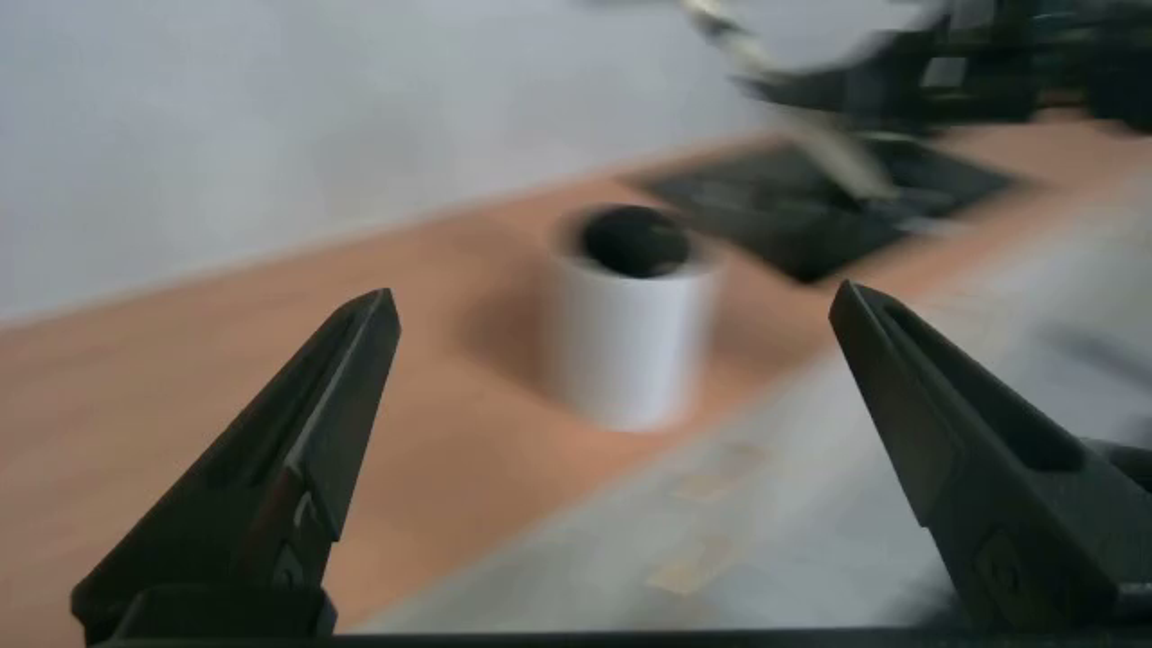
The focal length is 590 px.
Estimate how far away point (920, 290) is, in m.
0.885
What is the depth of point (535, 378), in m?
0.671
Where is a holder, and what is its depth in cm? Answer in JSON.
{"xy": [629, 342], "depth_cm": 53.5}
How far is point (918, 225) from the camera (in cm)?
105.1
